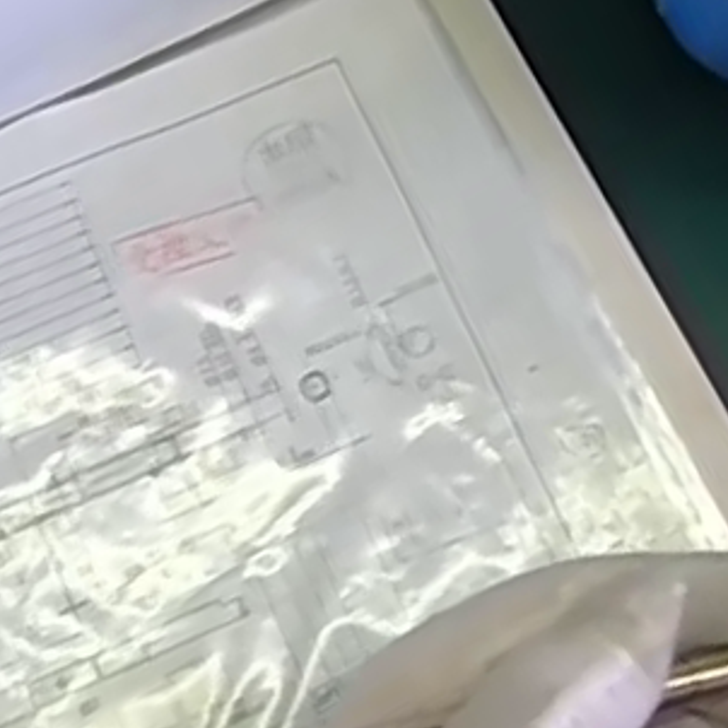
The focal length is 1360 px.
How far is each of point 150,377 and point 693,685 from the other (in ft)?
0.46

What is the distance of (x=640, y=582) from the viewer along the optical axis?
8.91 inches

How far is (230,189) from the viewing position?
315 millimetres

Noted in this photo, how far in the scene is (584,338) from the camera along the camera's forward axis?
307mm

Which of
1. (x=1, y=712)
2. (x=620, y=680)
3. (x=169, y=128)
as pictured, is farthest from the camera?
(x=169, y=128)

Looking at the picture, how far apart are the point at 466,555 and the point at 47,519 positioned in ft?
0.31

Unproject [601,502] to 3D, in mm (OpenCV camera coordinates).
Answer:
(51, 30, 295)

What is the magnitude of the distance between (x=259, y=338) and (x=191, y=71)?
0.07 m

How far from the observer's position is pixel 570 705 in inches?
8.14

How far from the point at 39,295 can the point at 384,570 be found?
0.10 meters

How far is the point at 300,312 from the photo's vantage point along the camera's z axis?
0.31m

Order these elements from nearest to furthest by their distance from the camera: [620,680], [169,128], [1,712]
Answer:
[620,680] < [1,712] < [169,128]

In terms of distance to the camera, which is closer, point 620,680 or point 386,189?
point 620,680

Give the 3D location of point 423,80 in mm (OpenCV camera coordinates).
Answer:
(14, -67, 326)

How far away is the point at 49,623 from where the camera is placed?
0.960 ft

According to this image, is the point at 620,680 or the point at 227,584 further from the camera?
the point at 227,584

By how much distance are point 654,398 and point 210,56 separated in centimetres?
13.2

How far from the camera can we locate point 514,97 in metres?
0.33

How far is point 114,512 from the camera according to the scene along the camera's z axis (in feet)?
0.98

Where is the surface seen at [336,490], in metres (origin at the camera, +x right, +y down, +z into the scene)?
(-0.006, 0.028, 0.299)

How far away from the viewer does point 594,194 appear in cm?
32.2

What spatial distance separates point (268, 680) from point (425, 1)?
166 millimetres
